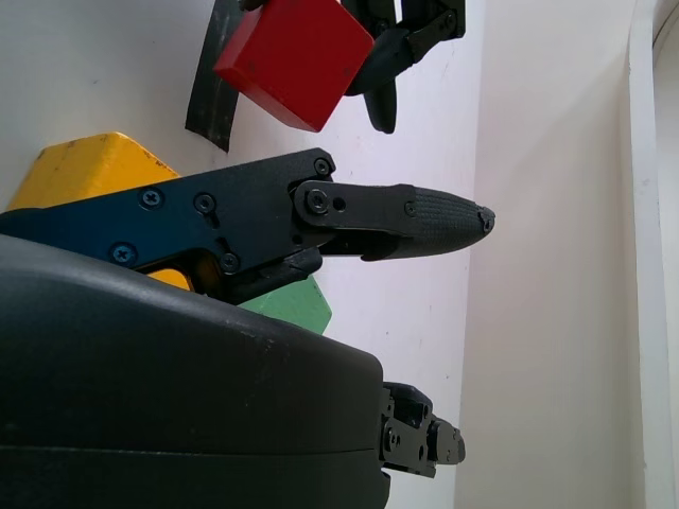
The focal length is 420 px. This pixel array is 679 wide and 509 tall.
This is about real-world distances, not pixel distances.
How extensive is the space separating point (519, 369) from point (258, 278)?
80.1 cm

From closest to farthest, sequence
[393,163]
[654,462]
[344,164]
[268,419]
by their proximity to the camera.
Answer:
[268,419]
[344,164]
[393,163]
[654,462]

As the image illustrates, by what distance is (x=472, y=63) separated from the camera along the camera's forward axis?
29.40 inches

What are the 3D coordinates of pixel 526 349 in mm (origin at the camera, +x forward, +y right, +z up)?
(786, 337, -178)

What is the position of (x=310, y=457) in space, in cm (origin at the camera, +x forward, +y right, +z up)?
(7.5, -0.7, -3.6)

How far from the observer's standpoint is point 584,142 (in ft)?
2.764

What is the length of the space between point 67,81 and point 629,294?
77.7cm

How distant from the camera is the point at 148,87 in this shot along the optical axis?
0.181 metres

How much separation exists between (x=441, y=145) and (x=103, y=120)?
1.585ft

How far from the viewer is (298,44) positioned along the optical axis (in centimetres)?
17.8

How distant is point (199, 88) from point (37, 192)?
104 millimetres

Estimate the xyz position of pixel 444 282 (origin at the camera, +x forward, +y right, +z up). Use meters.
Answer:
(0.597, 0.136, -0.039)

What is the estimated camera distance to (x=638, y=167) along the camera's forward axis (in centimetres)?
64.4

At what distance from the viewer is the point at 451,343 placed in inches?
24.75

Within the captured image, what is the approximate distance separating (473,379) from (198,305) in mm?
821

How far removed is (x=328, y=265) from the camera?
31.6 cm

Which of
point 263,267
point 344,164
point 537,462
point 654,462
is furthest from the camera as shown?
point 537,462

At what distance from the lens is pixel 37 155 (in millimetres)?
143

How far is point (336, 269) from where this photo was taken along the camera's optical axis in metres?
0.328

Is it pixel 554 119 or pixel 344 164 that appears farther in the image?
pixel 554 119

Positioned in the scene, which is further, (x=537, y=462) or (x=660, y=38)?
(x=660, y=38)

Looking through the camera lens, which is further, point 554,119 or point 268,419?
point 554,119

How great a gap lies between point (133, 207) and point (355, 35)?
15.0 cm
